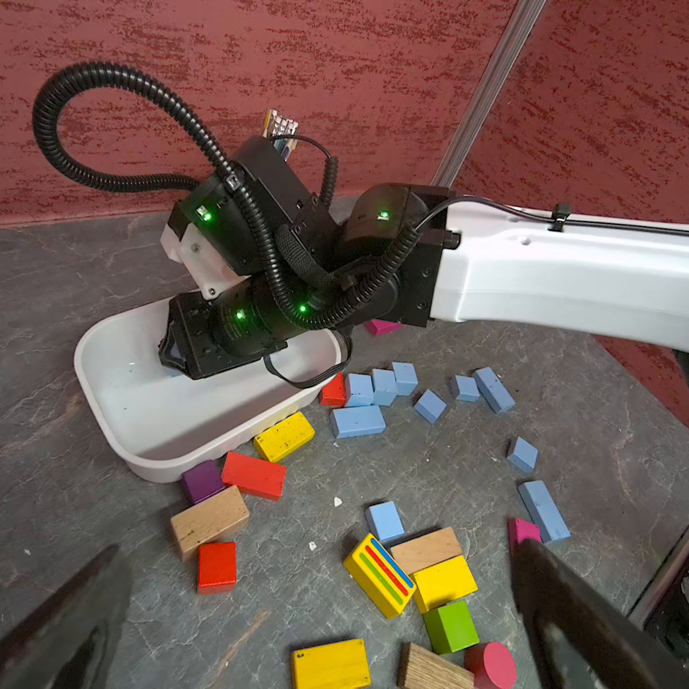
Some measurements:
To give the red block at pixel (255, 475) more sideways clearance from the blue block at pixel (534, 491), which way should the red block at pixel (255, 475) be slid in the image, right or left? left
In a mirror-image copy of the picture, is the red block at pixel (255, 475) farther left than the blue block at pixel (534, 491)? no
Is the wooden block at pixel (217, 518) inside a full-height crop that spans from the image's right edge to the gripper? no
